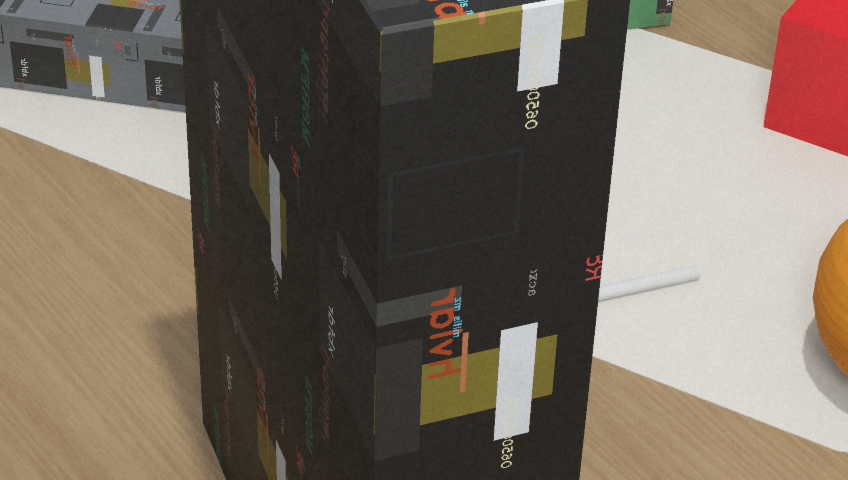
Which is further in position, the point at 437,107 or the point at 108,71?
the point at 108,71

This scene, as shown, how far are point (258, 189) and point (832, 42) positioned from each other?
361 millimetres

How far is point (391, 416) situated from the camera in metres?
0.503

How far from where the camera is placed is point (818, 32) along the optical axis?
33.64 inches

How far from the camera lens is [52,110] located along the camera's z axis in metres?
0.891

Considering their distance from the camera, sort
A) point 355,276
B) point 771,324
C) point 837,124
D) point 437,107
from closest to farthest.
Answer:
point 437,107, point 355,276, point 771,324, point 837,124

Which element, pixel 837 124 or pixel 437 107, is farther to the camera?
pixel 837 124

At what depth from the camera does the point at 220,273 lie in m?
0.652

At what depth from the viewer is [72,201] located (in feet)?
2.760

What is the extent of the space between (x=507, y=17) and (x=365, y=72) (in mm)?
34

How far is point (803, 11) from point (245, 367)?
1.115 feet

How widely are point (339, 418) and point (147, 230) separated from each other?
0.309 m

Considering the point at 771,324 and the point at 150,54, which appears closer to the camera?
the point at 771,324

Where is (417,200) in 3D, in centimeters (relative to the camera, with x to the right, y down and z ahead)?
(-0.1, -0.9, 46.3)

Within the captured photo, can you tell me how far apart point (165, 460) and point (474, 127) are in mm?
306

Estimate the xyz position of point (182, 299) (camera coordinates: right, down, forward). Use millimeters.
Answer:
(-94, 23, 794)

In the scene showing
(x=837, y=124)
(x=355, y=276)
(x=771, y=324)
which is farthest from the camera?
(x=837, y=124)

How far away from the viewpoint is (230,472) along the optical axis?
2.315 ft

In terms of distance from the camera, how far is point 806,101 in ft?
2.875

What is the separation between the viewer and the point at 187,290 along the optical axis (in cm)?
79.9

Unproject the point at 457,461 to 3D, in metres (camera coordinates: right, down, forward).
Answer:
(0.009, 0.057, 0.521)

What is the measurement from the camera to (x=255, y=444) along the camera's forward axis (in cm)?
65.3

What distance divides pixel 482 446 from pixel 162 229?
1.100 ft
